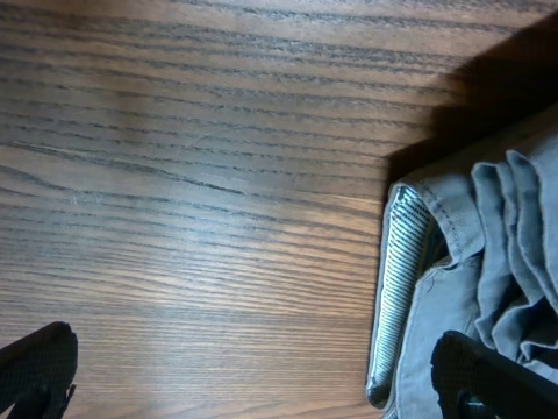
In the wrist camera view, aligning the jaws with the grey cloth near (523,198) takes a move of 8.4 centimeters right and 2.4 centimeters up.
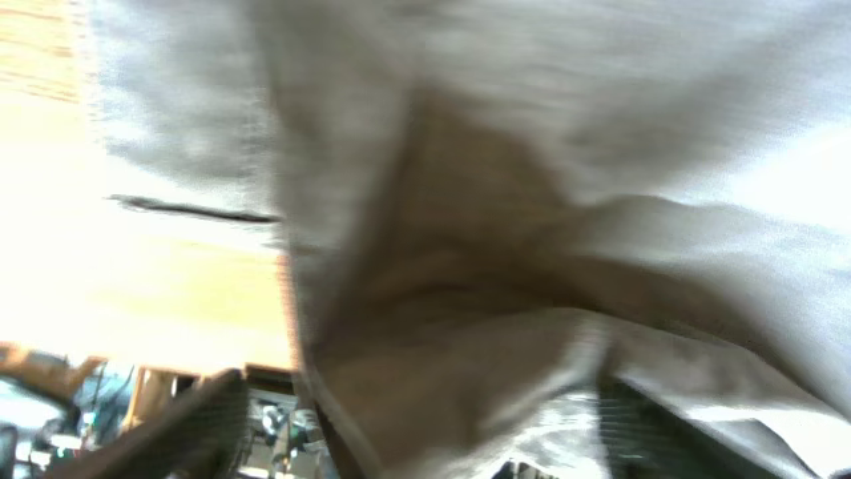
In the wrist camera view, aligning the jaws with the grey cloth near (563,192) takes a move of 4.5 centimeters right and 2.4 centimeters up.
